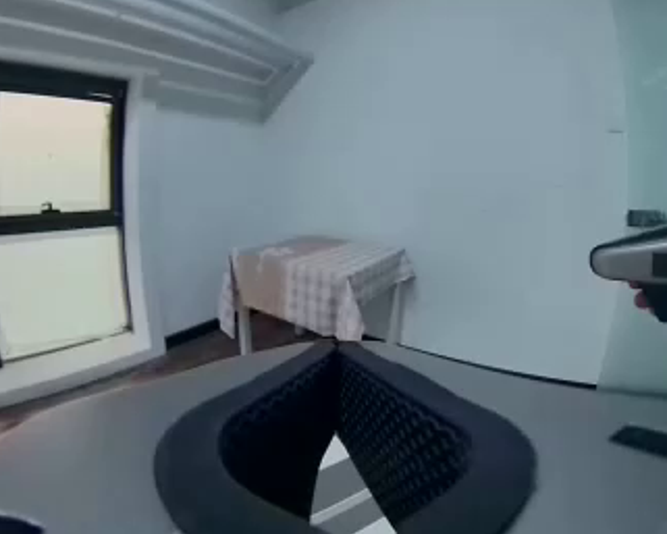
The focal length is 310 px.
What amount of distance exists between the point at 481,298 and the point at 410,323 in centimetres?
47.4

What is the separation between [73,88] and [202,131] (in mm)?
878

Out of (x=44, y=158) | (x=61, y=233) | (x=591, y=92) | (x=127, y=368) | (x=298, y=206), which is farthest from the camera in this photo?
(x=298, y=206)

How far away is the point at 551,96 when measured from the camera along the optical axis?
1.235 m

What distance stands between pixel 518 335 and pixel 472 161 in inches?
39.40

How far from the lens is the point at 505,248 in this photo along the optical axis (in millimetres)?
1569

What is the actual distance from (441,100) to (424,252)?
890 millimetres

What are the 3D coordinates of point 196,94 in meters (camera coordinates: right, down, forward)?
(-0.944, -1.125, 1.797)

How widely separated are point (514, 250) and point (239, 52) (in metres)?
2.119

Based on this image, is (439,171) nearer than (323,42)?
Yes

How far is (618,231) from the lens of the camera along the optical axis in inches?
48.69

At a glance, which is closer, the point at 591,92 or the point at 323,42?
the point at 591,92

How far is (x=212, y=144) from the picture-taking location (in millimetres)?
2001

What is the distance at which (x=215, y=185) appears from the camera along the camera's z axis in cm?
210.0

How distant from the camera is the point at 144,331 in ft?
6.285

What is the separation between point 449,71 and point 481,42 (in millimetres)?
244

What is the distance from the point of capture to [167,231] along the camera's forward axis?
1.873m

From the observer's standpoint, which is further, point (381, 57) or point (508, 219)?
point (381, 57)

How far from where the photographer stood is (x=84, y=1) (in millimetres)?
910

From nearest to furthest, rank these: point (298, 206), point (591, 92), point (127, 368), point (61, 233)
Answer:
point (591, 92) → point (61, 233) → point (127, 368) → point (298, 206)

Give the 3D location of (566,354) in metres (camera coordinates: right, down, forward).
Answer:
(1.239, 0.529, 1.510)

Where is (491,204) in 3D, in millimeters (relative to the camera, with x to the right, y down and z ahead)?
(847, -306, 1554)

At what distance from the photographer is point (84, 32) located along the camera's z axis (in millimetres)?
1096
